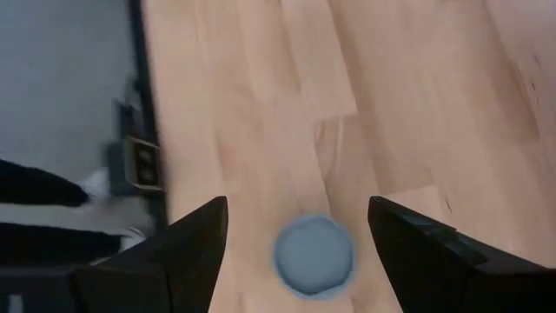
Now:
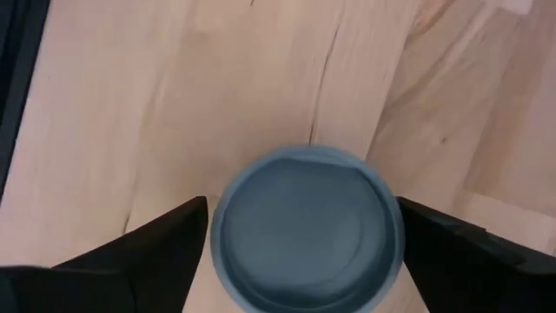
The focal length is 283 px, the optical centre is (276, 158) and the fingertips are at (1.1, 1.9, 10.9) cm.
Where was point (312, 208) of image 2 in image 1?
[313, 241]
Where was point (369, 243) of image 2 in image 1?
[344, 255]
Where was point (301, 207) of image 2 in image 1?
[309, 242]
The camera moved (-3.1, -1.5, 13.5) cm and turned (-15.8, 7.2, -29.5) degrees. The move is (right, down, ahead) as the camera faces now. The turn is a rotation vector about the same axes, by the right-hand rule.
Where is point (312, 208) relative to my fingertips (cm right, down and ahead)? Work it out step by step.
Match in image 1: (313, 241)
Lens distortion: small
Corrected for the turn = (313, 241) rotated by (15.8, -7.2, 29.5) degrees = (253, 162)
Parallax in x = 253 - 312 = -59 px
Pixels from centre = 253 - 276 = -23 px
Depth = (focal length · move right - pixels from centre · move ahead) / parallax = (283 · (-3.1) - (-23) · 13.5) / (-59) = (-877.3 - (-310.5)) / (-59) = -566.8 / (-59) = 9.6 cm
Right of the camera = (x - centre x) · depth / focal length = (312 - 276) · 9.6 / 283 = 1.2 cm
Down from the camera = (y - centre y) · depth / focal length = (208 - 158) · 9.6 / 283 = 1.7 cm
Offset = (right, down, depth) - fingertips = (1.2, 1.7, 9.6) - (1.1, 1.9, 10.9) = (0.1, -0.2, -1.3) cm
Between the fingers? yes
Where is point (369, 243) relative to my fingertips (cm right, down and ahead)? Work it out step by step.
Match in image 1: (344, 255)
Lens distortion: small
Corrected for the turn = (344, 255) rotated by (15.8, -7.2, 29.5) degrees = (272, 186)
Parallax in x = 272 - 369 = -97 px
Pixels from centre = 272 - 276 = -4 px
Depth = (focal length · move right - pixels from centre · move ahead) / parallax = (283 · (-3.1) - (-4) · 13.5) / (-97) = (-877.3 - (-54)) / (-97) = -823.3 / (-97) = 8.5 cm
Right of the camera = (x - centre x) · depth / focal length = (369 - 276) · 8.5 / 283 = 2.8 cm
Down from the camera = (y - centre y) · depth / focal length = (243 - 158) · 8.5 / 283 = 2.6 cm
Offset = (right, down, depth) - fingertips = (2.8, 2.6, 8.5) - (1.1, 1.9, 10.9) = (1.7, 0.7, -2.4) cm
Between the fingers? maybe
